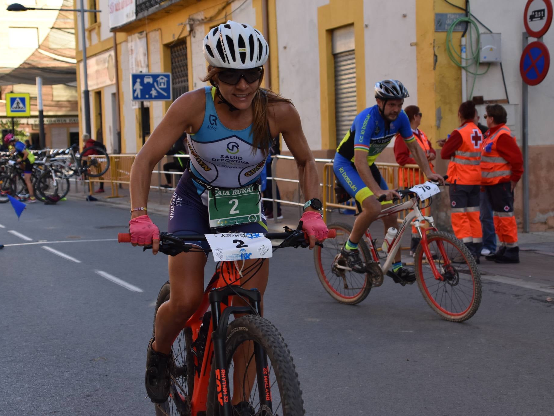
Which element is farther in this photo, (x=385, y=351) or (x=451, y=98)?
(x=451, y=98)

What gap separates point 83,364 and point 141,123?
13.9 metres

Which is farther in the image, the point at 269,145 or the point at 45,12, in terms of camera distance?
the point at 45,12

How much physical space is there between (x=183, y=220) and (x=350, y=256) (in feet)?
11.3

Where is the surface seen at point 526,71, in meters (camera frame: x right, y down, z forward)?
(3.63, -1.98, 11.11)

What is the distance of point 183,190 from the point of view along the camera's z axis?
12.1 feet

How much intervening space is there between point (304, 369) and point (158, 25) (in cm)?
2091

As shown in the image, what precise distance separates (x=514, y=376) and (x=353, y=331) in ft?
4.99

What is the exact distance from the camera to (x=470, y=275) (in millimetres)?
5929

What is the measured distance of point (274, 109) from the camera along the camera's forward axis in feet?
11.5

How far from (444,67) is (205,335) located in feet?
33.0

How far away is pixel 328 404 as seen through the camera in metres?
4.33

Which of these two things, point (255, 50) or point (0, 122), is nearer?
point (255, 50)

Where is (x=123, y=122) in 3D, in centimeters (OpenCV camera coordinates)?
(-551, -307, 2737)

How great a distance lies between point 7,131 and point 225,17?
72.3 feet

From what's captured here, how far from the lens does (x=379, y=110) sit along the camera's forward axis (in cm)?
671

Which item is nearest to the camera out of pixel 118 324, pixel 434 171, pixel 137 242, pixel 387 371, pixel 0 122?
pixel 137 242

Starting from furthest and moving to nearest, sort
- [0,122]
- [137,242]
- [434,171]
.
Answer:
[0,122], [434,171], [137,242]

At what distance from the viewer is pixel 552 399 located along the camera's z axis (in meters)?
4.31

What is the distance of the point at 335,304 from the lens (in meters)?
7.04

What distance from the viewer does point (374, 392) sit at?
451cm

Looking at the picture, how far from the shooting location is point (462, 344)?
5498mm

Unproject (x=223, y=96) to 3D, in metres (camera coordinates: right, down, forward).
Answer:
(-0.23, -0.49, 3.33)
